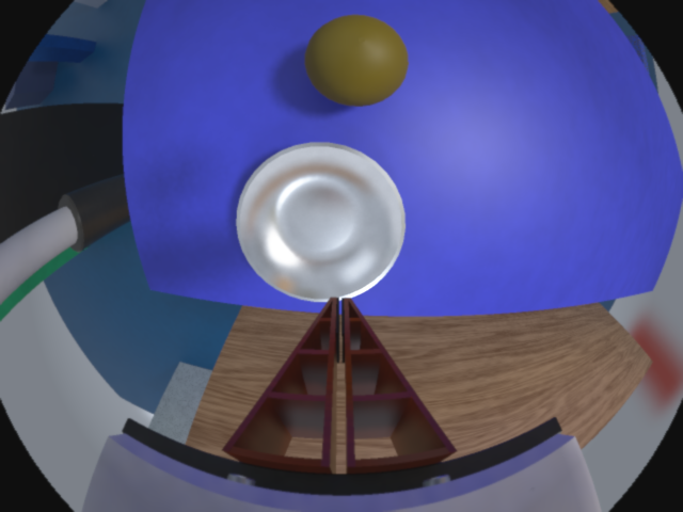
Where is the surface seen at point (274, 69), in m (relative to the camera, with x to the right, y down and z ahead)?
(-0.053, -0.148, 0.135)

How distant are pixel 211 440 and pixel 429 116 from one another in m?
0.561

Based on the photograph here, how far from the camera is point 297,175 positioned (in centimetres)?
17.0

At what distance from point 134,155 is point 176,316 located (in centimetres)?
173.8

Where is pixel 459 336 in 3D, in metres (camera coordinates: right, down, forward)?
(0.351, 0.240, 0.595)

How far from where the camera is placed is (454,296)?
0.238 metres

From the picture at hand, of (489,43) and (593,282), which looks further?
(593,282)

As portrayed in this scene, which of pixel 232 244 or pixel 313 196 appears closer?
pixel 313 196

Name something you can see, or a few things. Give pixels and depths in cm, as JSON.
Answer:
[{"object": "ball", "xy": [356, 60], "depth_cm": 8.8}, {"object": "bowl", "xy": [320, 222], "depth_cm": 19.2}]

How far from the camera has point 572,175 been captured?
0.169 meters

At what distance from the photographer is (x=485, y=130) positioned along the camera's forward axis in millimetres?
158

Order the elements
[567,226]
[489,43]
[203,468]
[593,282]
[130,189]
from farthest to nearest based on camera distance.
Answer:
[593,282] > [567,226] > [130,189] > [489,43] > [203,468]

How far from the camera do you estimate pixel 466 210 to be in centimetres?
19.3

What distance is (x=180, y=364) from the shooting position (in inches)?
65.55

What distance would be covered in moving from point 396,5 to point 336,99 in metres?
0.125

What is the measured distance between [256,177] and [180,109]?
11.3cm

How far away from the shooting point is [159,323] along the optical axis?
1.460 m

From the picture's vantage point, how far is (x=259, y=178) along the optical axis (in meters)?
0.155
